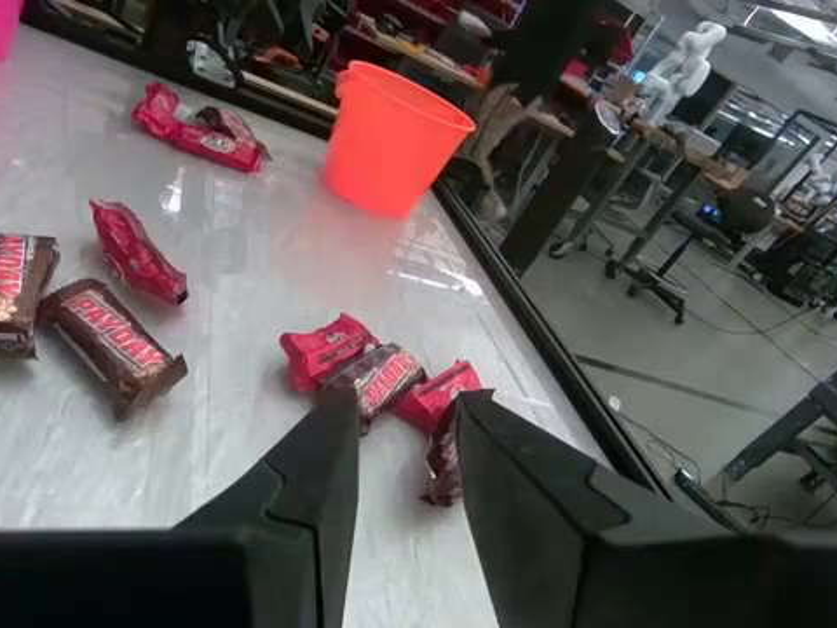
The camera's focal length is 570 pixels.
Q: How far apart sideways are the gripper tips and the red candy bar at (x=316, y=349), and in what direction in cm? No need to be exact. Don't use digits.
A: three centimetres left
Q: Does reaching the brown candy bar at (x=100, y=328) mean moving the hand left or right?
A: left
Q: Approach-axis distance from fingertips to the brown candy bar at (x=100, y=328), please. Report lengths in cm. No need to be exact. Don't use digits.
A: fifteen centimetres
